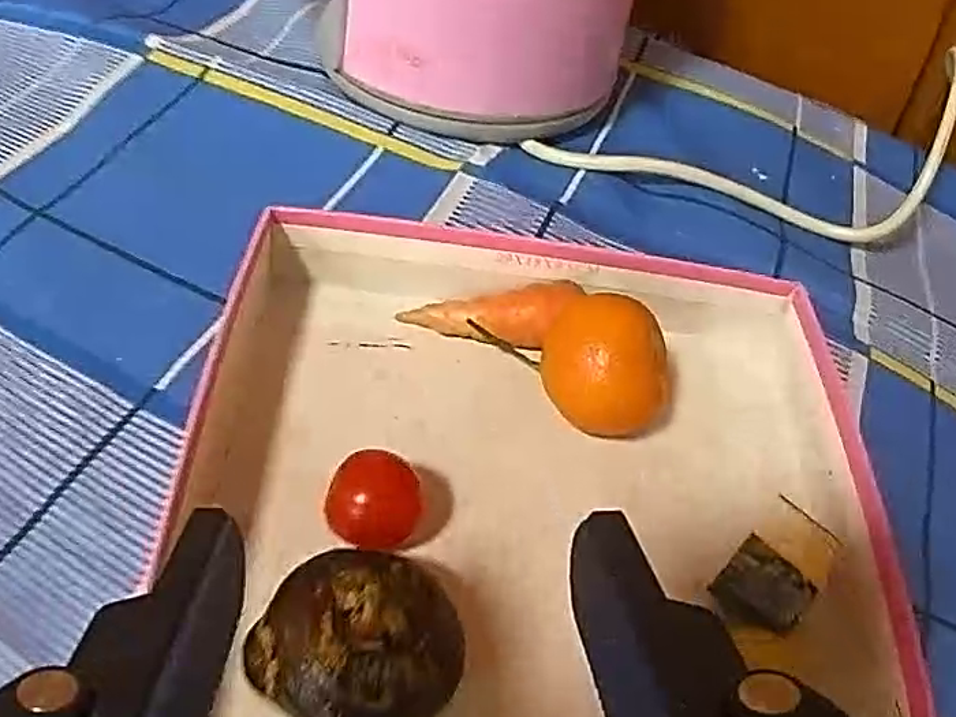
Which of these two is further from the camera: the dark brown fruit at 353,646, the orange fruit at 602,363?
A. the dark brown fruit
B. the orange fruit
B.
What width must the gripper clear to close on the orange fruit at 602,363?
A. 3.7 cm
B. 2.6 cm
A.
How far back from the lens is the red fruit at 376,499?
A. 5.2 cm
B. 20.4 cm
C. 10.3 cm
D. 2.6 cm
B.
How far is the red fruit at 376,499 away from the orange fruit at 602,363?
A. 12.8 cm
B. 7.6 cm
B.
